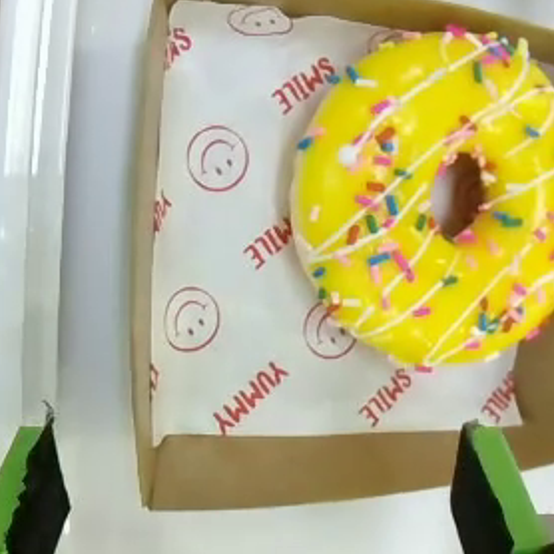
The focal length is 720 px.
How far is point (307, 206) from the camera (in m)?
0.179
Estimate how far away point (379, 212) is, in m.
0.174
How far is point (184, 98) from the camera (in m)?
0.187
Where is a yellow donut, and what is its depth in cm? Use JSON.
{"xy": [431, 102], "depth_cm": 17.5}
